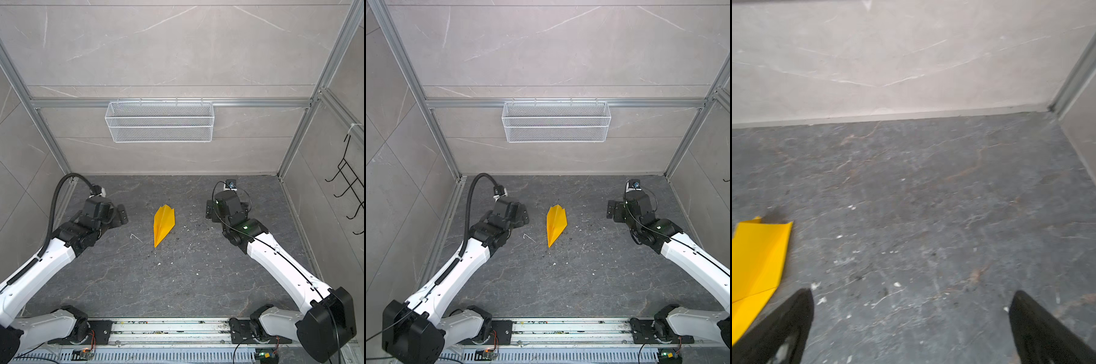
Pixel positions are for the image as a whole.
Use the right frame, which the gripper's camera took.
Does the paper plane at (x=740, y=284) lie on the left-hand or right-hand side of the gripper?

left

